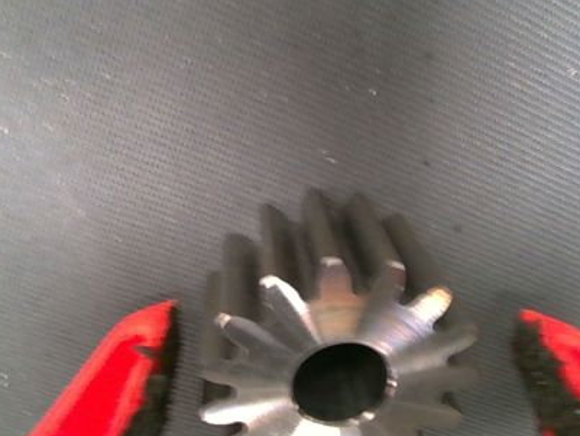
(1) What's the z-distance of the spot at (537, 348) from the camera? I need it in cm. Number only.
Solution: 8.9
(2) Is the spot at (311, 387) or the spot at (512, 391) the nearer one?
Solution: spot at (311, 387)
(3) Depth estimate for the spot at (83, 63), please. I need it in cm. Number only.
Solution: 8.5
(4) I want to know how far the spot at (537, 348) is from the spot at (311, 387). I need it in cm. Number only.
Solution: 3.6
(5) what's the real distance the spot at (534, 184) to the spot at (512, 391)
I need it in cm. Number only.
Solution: 4.9
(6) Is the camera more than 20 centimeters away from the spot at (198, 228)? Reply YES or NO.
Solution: NO.
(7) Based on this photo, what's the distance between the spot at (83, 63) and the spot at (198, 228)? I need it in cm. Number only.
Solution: 3.3
